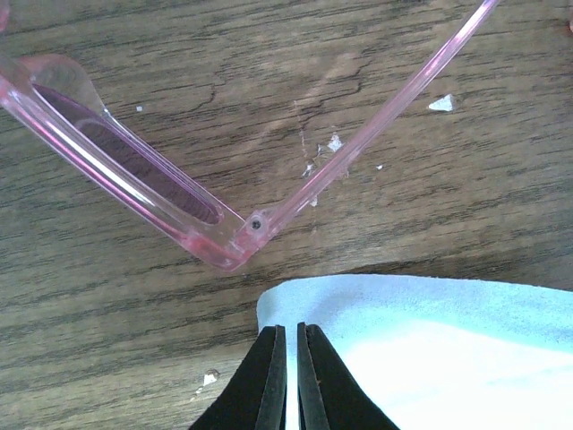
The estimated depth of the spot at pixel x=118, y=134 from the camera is 4.1 inches.
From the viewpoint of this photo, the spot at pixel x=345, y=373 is 2.6 inches away.
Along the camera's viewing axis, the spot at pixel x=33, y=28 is 3.9 inches out.
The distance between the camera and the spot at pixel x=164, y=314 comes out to 4.4 inches.
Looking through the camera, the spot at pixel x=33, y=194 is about 4.1 inches away.
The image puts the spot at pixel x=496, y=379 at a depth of 4.8 inches.
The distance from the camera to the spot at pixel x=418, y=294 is 4.5 inches.
